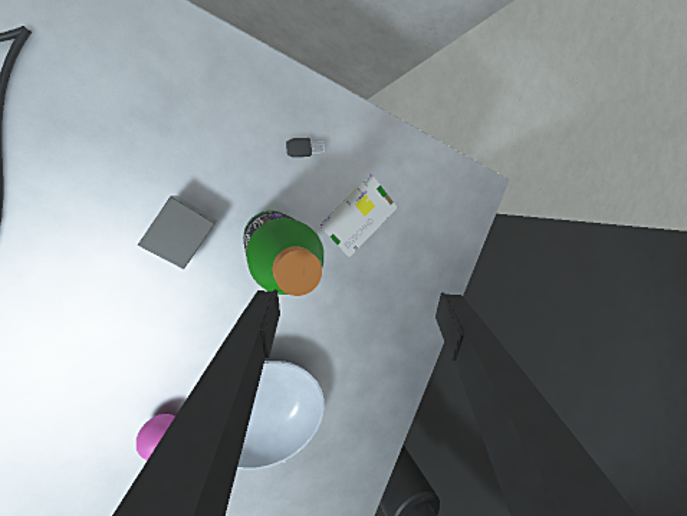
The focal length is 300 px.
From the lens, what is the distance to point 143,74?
10.36 inches

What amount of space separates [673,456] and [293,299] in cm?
50.0

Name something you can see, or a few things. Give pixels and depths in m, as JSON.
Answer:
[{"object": "bottle", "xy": [291, 263], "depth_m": 0.187}, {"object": "card", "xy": [358, 216], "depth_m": 0.356}, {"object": "bowl", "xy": [282, 416], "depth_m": 0.374}, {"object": "plug", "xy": [303, 147], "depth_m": 0.309}, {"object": "ball", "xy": [151, 434], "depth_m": 0.294}, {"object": "block", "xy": [177, 232], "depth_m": 0.269}]

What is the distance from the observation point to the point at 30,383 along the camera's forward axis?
0.924ft

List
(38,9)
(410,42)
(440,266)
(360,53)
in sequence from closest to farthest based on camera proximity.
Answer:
(38,9) → (440,266) → (410,42) → (360,53)

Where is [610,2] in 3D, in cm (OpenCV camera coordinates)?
(122.9, -117.4, 140.8)

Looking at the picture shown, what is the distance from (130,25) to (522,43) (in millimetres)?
1578

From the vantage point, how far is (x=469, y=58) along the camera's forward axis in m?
1.23

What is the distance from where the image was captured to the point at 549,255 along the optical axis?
569 millimetres

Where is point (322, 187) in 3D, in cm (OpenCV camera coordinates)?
(-2.3, -7.7, 33.6)

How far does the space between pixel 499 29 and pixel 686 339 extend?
53.85 inches

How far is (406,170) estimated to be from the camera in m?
0.36

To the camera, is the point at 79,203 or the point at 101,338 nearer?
the point at 79,203

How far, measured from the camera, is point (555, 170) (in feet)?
4.97

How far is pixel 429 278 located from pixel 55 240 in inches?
15.75

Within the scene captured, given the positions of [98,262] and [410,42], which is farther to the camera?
[410,42]

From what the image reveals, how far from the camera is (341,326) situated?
380 mm

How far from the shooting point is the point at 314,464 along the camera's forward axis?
0.41 m
